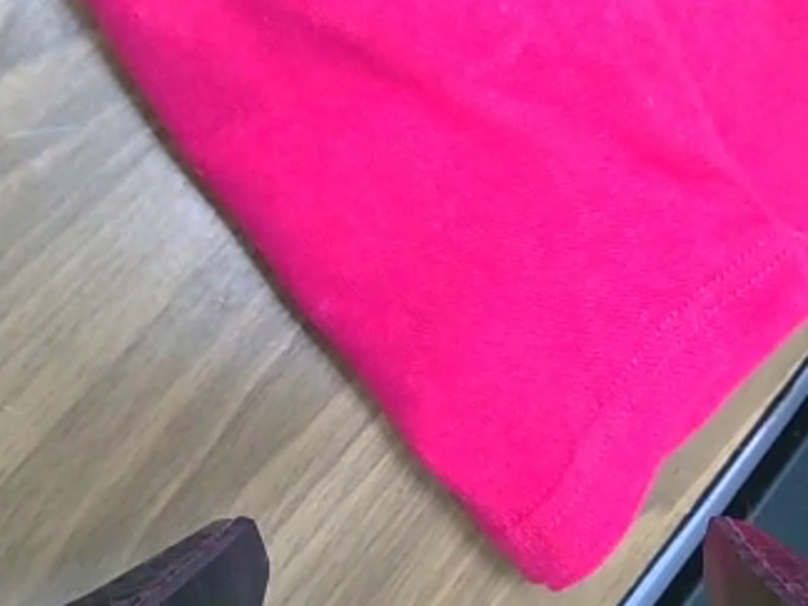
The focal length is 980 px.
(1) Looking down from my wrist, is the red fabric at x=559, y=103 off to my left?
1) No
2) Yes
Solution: 1)
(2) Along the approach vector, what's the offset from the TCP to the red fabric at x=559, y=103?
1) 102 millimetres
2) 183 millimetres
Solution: 1)
